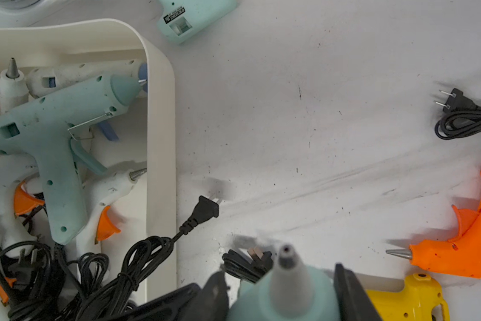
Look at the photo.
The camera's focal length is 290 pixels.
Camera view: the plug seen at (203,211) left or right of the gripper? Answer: left
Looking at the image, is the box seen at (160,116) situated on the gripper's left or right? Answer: Left for the box seen at (160,116).
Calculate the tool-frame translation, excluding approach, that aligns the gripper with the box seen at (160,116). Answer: To line the gripper up with the box seen at (160,116) in its own frame, it should move 13.3 centimeters to the left and 4.2 centimeters down.
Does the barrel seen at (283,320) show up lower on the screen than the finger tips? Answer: Yes.
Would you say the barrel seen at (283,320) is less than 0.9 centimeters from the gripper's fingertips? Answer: no
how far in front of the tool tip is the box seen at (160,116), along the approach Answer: Approximately 21.4 centimeters.
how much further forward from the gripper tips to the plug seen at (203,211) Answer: The plug seen at (203,211) is 19.0 centimeters ahead.
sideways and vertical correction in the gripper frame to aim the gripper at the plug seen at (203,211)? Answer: Move 9.4 centimeters to the left and 14.5 centimeters down.
